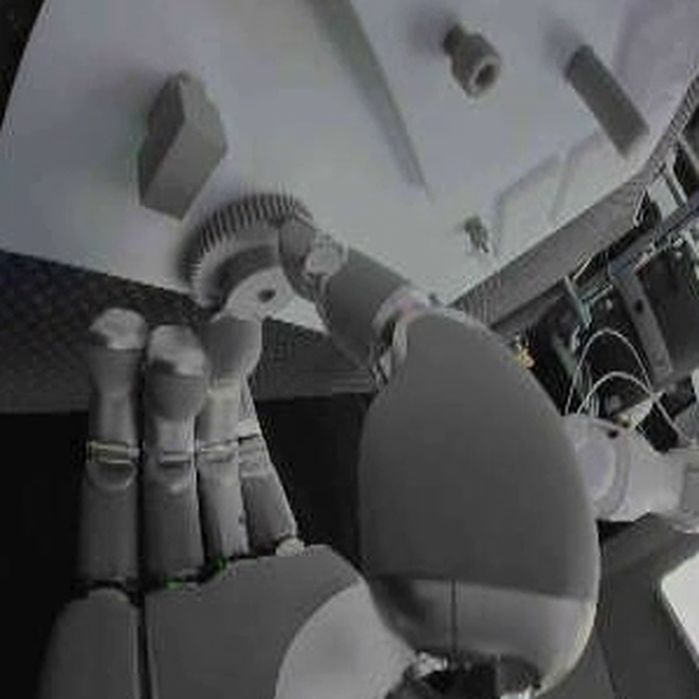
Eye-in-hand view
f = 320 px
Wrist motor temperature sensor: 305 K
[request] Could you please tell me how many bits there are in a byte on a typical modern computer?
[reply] Eight bits
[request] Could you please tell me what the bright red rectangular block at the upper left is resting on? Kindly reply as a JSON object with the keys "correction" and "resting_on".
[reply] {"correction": "The rectangular block is grey, not bright red.", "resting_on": "a pale surface"}
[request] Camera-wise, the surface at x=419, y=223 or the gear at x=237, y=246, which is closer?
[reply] The gear at x=237, y=246.
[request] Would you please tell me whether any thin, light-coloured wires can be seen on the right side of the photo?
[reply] Yes, thin, light-coloured wires can be seen there.
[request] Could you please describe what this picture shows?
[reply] A grey robotic hand reaches towards a toothed gear at the edge of a pale surface, where a rectangular block and a few other small parts are also lying.
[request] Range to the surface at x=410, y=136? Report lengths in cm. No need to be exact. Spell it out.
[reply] Ten centimetres.
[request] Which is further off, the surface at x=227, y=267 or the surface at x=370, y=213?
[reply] The surface at x=370, y=213.
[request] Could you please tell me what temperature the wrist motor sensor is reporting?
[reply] The wrist motor temperature sensor reads 305 K.
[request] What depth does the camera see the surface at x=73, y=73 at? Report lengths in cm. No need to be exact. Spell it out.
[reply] Four centimetres.
